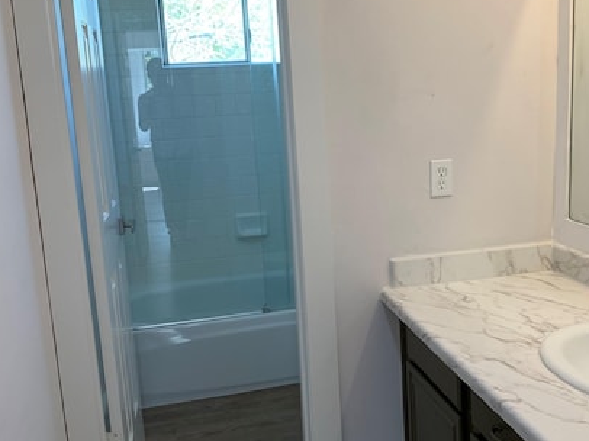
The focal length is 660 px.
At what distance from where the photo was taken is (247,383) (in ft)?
10.7

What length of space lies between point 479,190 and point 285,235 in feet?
5.74

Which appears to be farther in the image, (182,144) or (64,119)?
(182,144)

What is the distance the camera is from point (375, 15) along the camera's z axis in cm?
191

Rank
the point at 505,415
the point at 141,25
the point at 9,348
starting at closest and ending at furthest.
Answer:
the point at 505,415 < the point at 9,348 < the point at 141,25

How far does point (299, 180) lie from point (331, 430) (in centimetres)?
82

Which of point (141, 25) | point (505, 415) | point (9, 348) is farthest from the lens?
point (141, 25)

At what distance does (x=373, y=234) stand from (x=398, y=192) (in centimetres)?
15

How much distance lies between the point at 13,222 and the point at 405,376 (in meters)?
1.20

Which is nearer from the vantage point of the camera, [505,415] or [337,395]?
[505,415]

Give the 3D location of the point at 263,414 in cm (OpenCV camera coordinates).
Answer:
(-14, 88, 301)

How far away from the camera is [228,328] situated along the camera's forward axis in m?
3.26

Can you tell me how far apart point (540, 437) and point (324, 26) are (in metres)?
1.26

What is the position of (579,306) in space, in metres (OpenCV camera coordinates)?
(0.77, 0.23, 1.74)

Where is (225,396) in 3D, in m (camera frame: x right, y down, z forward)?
(-0.33, 0.86, 3.23)

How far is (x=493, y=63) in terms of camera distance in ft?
6.56

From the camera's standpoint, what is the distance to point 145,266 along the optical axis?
360 cm

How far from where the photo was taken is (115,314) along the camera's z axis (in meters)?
2.29

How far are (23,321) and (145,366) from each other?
159 centimetres

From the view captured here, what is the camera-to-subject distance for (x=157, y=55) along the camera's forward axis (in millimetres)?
3502

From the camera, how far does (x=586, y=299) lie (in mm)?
1800

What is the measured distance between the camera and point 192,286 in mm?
3659
